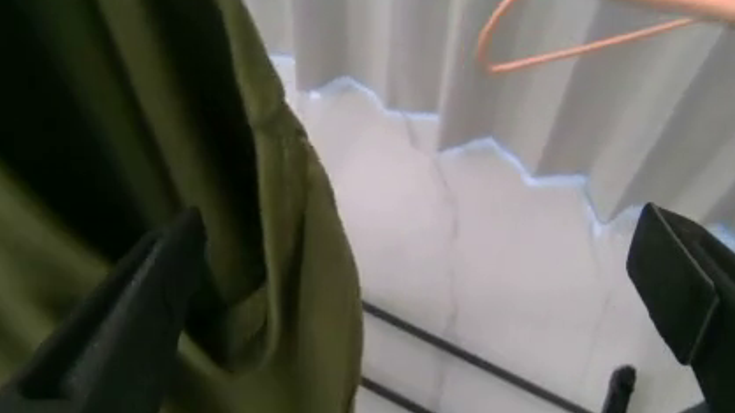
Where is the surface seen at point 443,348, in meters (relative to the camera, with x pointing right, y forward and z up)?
(0.157, 1.152, -0.294)

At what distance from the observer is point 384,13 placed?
1.33 meters

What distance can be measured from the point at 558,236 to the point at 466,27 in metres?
0.51

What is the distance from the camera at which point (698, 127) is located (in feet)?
3.49

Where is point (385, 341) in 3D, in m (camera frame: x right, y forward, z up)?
(0.038, 1.165, -0.282)

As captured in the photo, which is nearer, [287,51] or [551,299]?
[551,299]

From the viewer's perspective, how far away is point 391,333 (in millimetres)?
1174

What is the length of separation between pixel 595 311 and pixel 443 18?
71.7cm

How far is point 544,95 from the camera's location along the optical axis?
1.24 m

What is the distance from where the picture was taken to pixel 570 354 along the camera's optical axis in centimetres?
114.2

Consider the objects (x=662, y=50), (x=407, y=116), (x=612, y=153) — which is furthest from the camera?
(x=407, y=116)

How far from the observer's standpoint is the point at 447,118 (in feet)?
4.53

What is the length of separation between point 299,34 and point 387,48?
0.22 m

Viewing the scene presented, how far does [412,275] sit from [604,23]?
62.3 centimetres

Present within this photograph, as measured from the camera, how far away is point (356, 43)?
1.47 metres

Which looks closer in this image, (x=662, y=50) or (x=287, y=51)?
(x=662, y=50)

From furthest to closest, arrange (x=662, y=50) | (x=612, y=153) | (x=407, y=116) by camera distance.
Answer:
(x=407, y=116), (x=612, y=153), (x=662, y=50)

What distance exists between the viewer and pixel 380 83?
58.85 inches

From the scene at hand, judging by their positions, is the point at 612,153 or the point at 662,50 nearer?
the point at 662,50

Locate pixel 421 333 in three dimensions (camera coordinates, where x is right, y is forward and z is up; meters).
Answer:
(0.111, 1.167, -0.264)

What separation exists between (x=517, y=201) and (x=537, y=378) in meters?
0.43

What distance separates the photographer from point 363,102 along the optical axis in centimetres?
154.2

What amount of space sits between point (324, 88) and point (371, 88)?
0.432 ft
